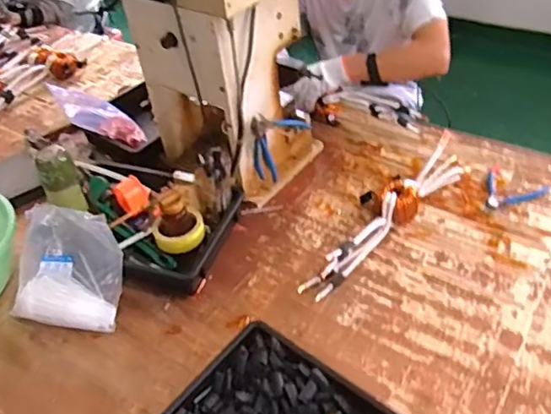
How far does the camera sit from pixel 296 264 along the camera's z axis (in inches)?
40.81

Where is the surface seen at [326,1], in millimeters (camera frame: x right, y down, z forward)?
(143, -568, 1453)

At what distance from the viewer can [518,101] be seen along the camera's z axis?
2.462 meters

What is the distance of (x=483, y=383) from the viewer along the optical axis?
834mm

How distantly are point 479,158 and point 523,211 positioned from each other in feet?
0.556

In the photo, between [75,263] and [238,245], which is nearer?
[75,263]

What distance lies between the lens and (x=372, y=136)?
4.251 ft

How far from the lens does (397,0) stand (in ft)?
4.273

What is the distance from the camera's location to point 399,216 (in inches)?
41.18

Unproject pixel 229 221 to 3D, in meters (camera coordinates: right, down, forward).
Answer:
(-0.090, 0.025, 1.082)

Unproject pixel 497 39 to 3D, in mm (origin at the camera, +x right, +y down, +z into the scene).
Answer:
(1036, -784, 2469)

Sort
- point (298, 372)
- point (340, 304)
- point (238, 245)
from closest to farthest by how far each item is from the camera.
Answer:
point (298, 372) → point (340, 304) → point (238, 245)

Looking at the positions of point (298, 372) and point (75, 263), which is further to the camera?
point (75, 263)

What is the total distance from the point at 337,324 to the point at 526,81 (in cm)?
201.9

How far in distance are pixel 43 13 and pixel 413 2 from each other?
1307 millimetres

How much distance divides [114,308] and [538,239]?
77.1 centimetres

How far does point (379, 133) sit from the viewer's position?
1304 millimetres

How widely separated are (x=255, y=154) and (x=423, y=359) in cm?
49.4

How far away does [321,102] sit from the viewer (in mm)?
1302

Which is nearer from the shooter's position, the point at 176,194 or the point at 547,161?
the point at 176,194

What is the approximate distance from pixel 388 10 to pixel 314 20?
0.841 feet

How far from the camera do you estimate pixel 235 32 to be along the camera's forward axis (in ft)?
3.031

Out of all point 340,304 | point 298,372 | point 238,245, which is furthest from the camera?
point 238,245
